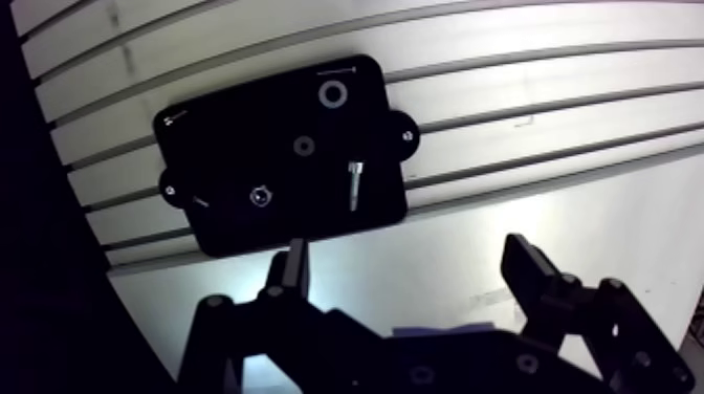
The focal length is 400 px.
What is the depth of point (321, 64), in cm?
31.1
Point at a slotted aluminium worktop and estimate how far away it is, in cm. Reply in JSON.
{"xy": [546, 116], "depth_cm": 33.3}
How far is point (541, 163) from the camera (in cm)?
35.5
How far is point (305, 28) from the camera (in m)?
0.304
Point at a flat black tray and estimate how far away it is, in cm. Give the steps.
Location: (242, 127)
Opposite edges: (266, 76), (311, 240)
Apparent size = sqrt((311 - 266)^2 + (240 - 76)^2) = 170 px
Real size ≈ 15.4 cm
Distance from the camera = focal length * real size / apparent size = 400 * 15.4 / 170 = 36.2 cm
